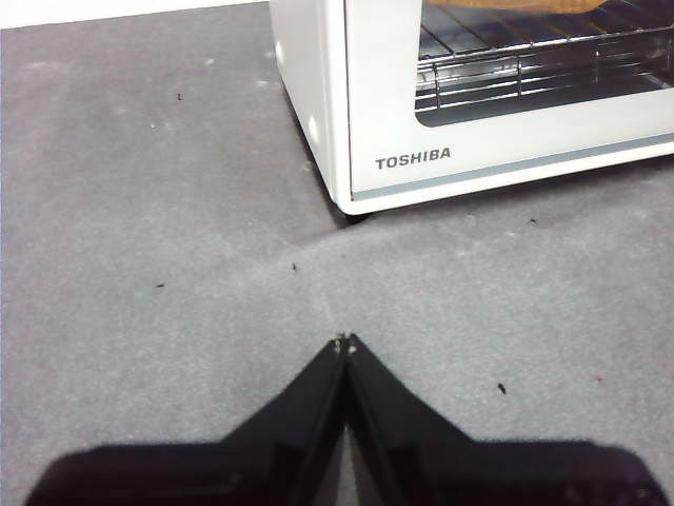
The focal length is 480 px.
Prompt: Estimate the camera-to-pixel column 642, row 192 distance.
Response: approx. 30.3 centimeters

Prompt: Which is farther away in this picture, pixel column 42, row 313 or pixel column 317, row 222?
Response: pixel column 317, row 222

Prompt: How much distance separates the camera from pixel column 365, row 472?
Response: approx. 9.4 centimeters

